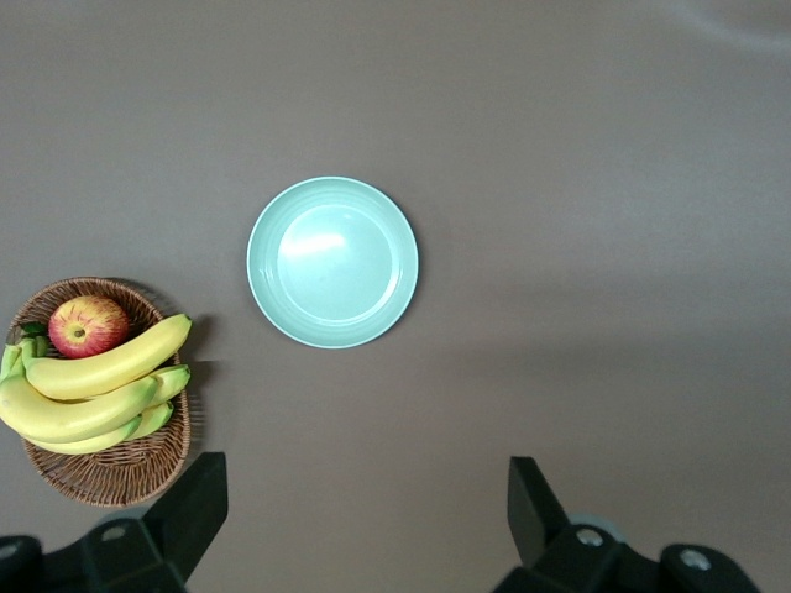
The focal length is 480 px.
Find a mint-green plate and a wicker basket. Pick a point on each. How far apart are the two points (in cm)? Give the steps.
Mint-green plate: at (330, 261), depth ≈ 57.1 cm
Wicker basket: at (113, 462), depth ≈ 59.4 cm
Difference in the image plane ≈ 37.3 cm
Depth difference = 59.4 - 57.1 = 2.3 cm
Total distance = √(difference in the image plane² + depth difference²) = √(37.3² + 2.3²) = 37.4 cm
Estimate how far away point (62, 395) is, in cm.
50.4
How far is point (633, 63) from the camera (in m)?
0.556
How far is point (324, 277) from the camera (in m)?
0.573
